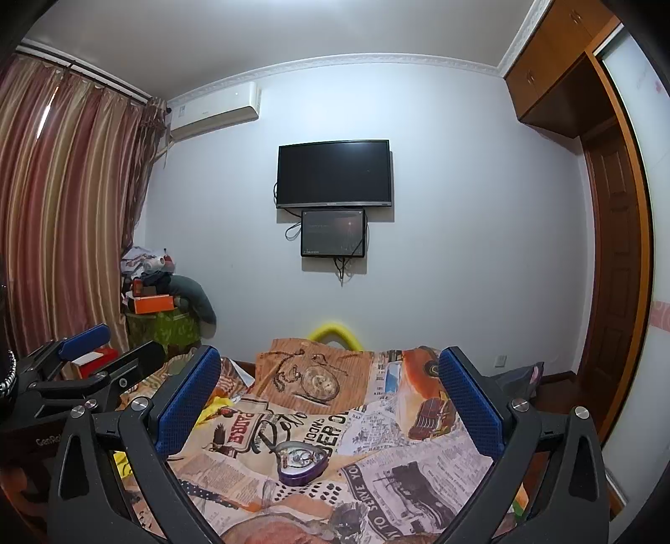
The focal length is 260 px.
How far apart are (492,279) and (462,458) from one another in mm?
1414

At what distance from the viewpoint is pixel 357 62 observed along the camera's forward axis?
149.8cm

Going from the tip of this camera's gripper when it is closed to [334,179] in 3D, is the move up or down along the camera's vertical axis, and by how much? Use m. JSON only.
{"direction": "up", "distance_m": 0.644}

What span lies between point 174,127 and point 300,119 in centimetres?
113.2

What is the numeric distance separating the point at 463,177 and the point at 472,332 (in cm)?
104.2

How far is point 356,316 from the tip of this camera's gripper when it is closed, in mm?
1555

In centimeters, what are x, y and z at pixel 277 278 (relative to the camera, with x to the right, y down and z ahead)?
(-33.5, 1.0, 173.5)

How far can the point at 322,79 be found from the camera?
1.56m

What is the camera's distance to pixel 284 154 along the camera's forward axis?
1.58m

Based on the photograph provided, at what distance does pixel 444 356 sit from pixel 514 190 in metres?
1.88

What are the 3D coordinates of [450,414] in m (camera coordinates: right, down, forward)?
(0.345, 0.384, 0.584)

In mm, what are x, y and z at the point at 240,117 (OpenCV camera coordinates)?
(-668, -1239, 1658)

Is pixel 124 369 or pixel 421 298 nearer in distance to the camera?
pixel 124 369

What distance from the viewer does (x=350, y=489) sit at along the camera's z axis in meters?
0.31

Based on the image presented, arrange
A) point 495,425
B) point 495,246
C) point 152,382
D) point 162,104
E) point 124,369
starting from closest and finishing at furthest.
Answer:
point 495,425 < point 124,369 < point 152,382 < point 495,246 < point 162,104

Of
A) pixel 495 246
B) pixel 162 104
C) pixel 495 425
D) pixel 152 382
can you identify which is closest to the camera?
pixel 495 425

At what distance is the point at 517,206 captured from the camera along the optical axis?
54.50 inches

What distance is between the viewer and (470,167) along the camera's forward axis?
1.43 m

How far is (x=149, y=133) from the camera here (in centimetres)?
166.5

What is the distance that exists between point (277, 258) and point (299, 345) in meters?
0.90

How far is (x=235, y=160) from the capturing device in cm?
173.5

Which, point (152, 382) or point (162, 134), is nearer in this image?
point (152, 382)

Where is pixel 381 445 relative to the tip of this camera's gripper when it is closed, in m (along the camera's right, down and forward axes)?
(0.111, 0.305, 0.307)

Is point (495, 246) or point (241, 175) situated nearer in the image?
point (495, 246)

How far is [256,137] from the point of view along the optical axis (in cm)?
169.1

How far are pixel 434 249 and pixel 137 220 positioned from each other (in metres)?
2.42

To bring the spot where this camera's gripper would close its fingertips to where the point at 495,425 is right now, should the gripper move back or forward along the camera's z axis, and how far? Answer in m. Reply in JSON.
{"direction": "back", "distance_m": 0.061}
